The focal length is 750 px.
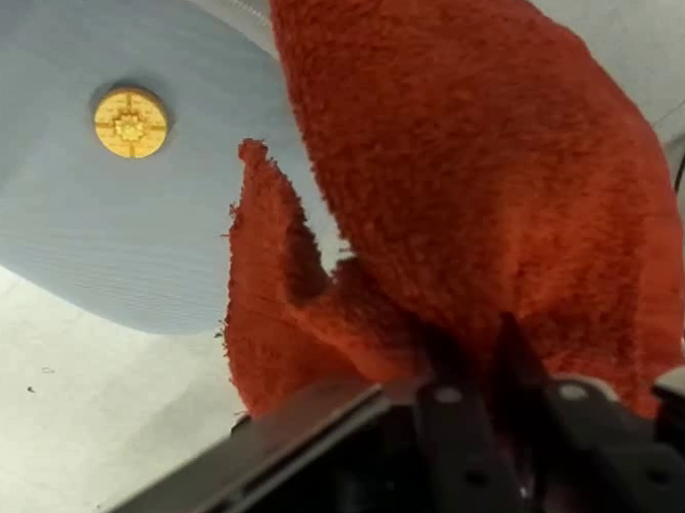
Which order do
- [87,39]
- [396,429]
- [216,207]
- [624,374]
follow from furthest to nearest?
1. [216,207]
2. [87,39]
3. [624,374]
4. [396,429]

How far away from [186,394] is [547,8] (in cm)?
105.4

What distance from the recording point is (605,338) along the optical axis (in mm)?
159

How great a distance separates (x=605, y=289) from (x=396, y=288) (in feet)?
0.15

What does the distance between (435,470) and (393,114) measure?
0.09 meters

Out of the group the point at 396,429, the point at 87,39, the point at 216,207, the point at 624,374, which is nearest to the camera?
the point at 396,429

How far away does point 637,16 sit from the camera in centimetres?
117.4

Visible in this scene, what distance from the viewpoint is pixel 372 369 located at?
0.15 m

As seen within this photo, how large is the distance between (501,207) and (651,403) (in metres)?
0.05

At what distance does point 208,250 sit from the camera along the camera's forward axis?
0.87 metres

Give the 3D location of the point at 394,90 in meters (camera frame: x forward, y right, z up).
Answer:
(0.168, 0.012, 0.037)

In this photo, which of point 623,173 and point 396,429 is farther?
point 623,173

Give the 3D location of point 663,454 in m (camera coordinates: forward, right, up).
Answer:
(0.106, 0.046, -0.028)

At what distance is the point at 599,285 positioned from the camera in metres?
0.16

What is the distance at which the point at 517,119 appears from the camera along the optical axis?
0.537ft

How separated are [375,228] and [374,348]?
2.6 cm

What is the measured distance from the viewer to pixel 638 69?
4.006ft

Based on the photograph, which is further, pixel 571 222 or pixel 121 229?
pixel 121 229

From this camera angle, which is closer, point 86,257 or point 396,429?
point 396,429

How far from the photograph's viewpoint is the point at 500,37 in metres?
0.18

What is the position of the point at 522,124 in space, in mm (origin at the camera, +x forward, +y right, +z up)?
(163, 39, 28)

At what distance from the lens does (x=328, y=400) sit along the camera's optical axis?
4.96 inches
